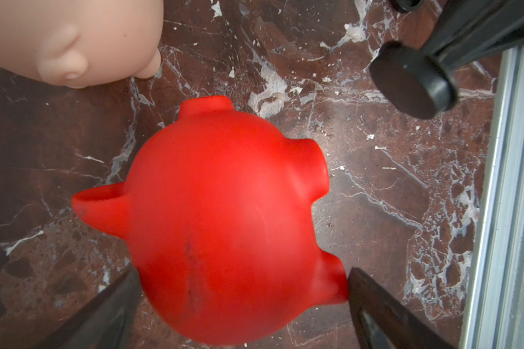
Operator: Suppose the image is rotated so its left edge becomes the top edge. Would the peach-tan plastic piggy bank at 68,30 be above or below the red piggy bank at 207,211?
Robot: above
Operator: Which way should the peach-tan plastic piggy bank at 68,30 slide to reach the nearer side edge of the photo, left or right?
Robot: left
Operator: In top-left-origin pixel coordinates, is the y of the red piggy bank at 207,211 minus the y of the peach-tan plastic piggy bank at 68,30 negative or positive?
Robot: positive
